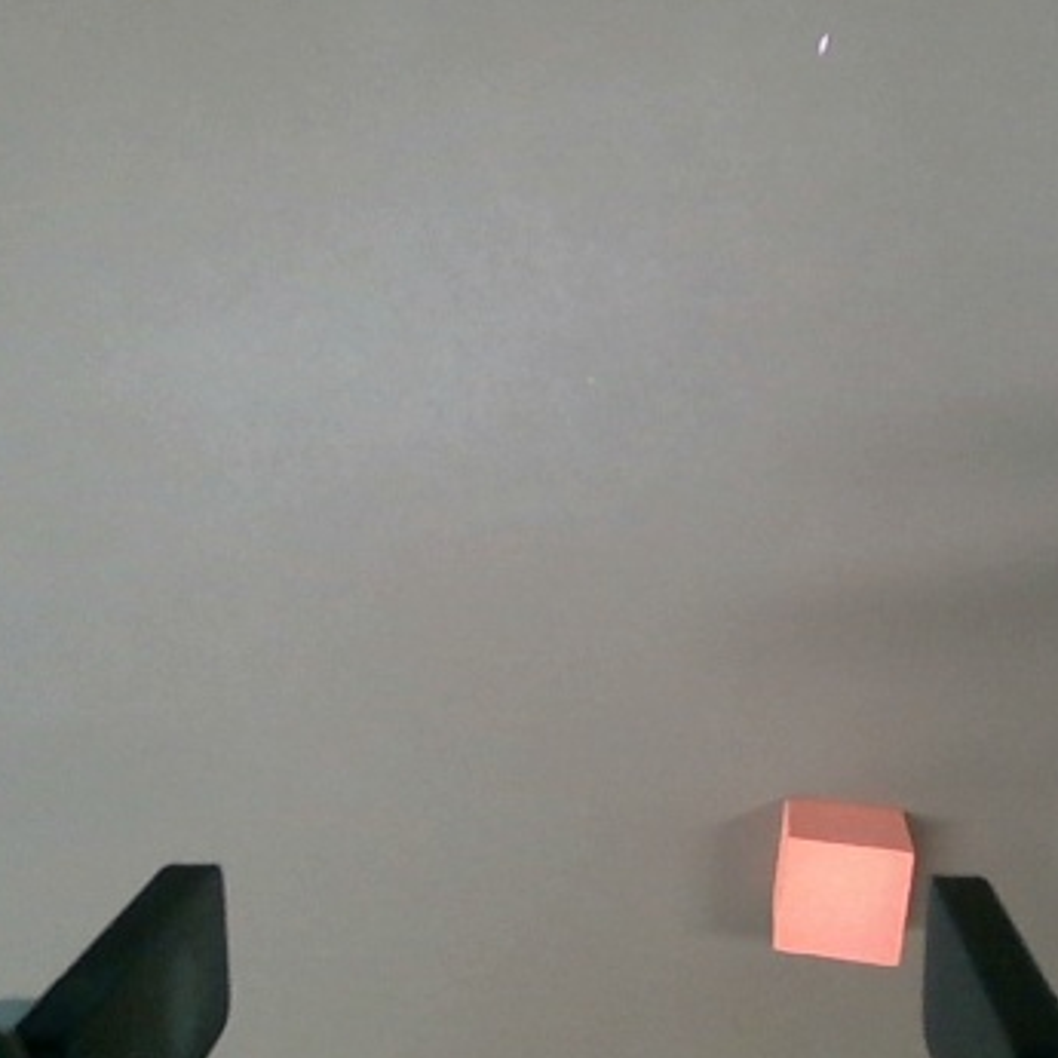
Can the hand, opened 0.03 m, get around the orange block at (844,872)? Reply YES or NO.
NO
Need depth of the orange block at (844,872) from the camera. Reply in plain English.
Maybe 0.585 m.
